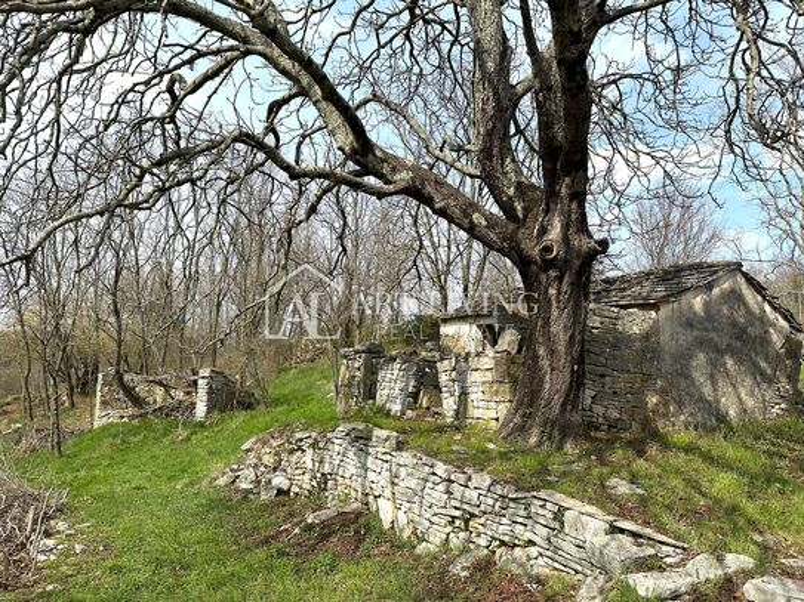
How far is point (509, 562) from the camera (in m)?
5.324
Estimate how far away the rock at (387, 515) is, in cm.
723.0
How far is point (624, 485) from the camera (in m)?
5.559
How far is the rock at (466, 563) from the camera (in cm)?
561.3
